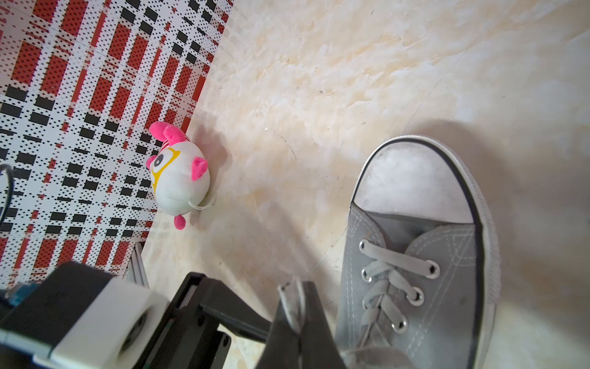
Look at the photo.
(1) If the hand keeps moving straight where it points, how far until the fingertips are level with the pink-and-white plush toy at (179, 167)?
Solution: 24.1cm
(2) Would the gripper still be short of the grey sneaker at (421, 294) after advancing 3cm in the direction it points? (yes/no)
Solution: no
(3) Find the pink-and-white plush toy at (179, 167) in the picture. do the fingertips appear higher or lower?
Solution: lower
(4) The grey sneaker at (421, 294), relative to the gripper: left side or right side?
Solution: right
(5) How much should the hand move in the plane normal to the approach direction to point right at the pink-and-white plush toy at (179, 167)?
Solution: 19.1cm left and 4.0cm down
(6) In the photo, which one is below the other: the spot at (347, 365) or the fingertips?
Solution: the spot at (347, 365)
